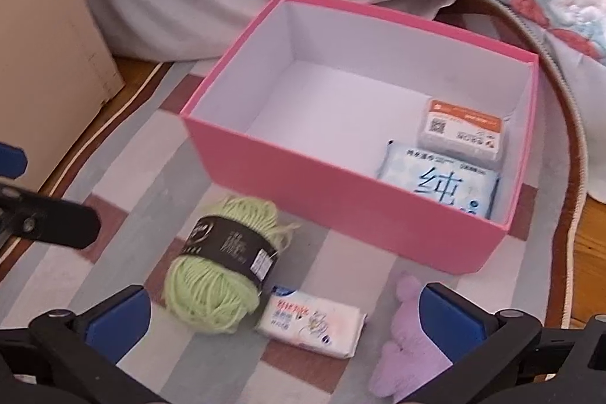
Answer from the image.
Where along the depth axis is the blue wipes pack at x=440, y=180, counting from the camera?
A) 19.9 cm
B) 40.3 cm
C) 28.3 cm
B) 40.3 cm
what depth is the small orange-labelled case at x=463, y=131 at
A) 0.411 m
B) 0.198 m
A) 0.411 m
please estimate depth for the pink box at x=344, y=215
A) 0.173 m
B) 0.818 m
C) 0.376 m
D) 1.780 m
C) 0.376 m
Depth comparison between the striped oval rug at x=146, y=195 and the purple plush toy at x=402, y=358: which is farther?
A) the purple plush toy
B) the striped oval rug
B) the striped oval rug
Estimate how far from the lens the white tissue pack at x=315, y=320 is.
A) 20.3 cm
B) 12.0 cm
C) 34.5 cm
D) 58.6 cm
C) 34.5 cm
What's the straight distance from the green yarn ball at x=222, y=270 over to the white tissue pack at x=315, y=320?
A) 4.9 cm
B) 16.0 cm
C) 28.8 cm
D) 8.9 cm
D) 8.9 cm
